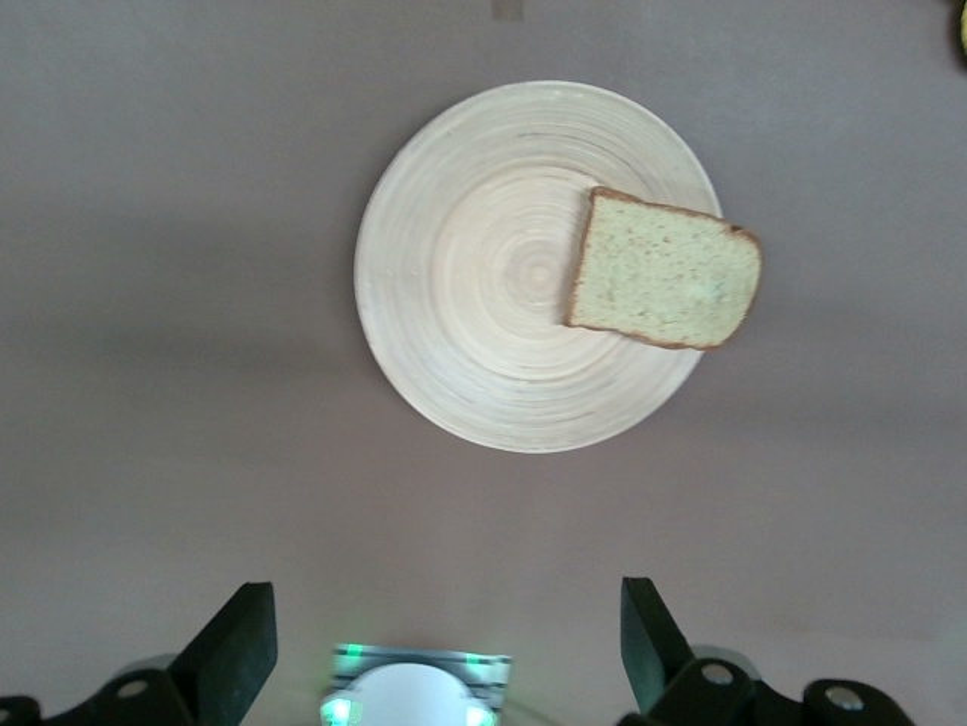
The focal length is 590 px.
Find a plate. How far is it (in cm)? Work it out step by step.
Position in the image: (475, 212)
Opposite edges: (507, 450), (559, 81)
Apparent span = sqrt((559 - 507)^2 + (450 - 81)^2) = 373 px
Physical span: about 30.0 cm
Depth = focal length * physical span / apparent span = 590 * 30.0 / 373 = 47.5 cm
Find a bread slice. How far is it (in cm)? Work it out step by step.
Position in the image: (667, 279)
Opposite edges: (581, 255), (755, 295)
Apparent span = sqrt((755 - 581)^2 + (295 - 255)^2) = 179 px
Physical span: about 13.9 cm
Depth = focal length * physical span / apparent span = 590 * 13.9 / 179 = 45.8 cm
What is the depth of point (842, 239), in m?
0.510
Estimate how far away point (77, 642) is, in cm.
62.3
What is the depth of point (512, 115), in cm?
43.3
